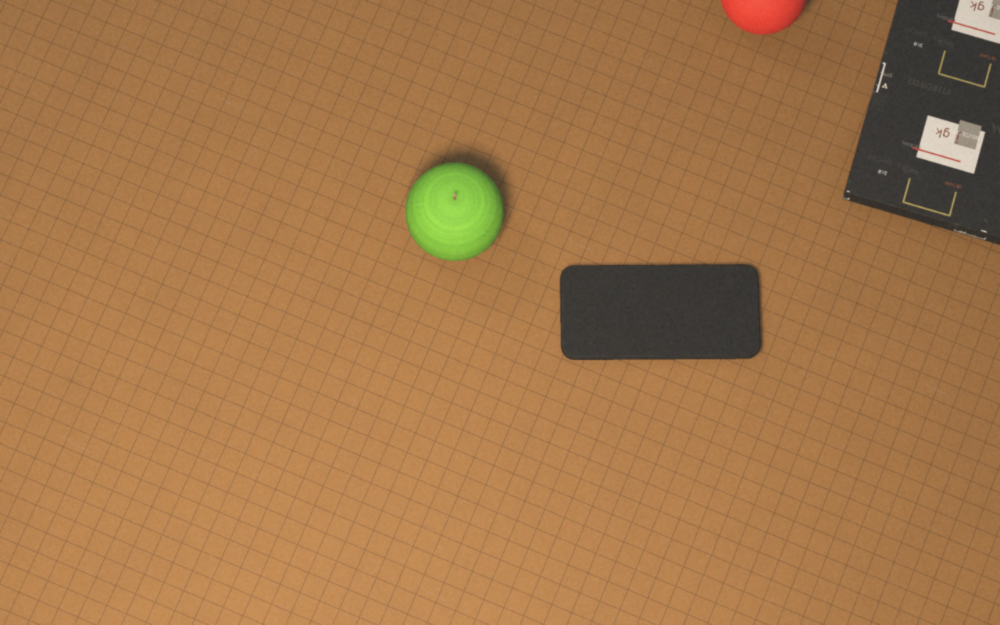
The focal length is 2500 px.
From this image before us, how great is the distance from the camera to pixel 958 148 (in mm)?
2016

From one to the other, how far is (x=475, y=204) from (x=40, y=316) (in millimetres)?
361

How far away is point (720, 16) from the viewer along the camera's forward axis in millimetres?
2062

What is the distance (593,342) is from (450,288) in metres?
0.123

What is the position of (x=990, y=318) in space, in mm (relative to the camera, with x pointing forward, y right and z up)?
(2004, 393, -5)

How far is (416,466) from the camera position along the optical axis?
1.968 m

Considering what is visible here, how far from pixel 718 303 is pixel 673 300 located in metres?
0.036

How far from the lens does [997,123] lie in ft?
6.633

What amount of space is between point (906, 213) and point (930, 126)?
7.4 cm

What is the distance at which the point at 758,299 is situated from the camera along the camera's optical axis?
6.551 feet

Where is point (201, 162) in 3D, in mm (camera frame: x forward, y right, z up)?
(2025, -242, 122)

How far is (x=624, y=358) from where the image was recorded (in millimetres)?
1986

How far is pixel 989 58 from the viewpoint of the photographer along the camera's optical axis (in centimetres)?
203.5

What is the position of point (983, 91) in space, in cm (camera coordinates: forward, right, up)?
(202.8, 39.2, 17.9)

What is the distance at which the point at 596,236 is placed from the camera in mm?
2015

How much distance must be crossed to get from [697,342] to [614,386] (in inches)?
2.93

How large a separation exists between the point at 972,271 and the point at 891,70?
0.176 meters

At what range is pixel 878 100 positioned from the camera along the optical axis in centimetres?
202.5
